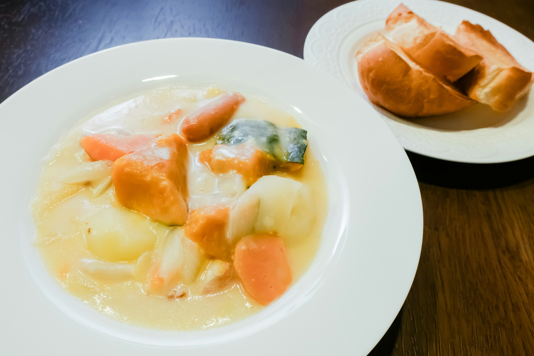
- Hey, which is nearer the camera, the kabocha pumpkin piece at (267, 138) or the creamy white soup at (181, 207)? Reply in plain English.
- Of the kabocha pumpkin piece at (267, 138) and the creamy white soup at (181, 207), the lower depth value goes to the creamy white soup.
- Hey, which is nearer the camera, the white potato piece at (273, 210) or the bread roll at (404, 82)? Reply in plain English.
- Of the white potato piece at (273, 210) and the bread roll at (404, 82), the lower depth value goes to the white potato piece.
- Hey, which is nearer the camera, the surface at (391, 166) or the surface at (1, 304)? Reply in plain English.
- Of the surface at (391, 166) and the surface at (1, 304), the lower depth value goes to the surface at (1, 304).
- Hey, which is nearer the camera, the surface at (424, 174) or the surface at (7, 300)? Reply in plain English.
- Of the surface at (424, 174) and the surface at (7, 300), the lower depth value goes to the surface at (7, 300).
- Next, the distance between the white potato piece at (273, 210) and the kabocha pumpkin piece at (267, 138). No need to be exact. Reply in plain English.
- A straight line from the white potato piece at (273, 210) to the kabocha pumpkin piece at (267, 138) would be 2 inches long.
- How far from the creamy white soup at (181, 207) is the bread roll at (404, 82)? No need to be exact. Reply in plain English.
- Measured point to point, the bread roll at (404, 82) and the creamy white soup at (181, 207) are 7 inches apart.
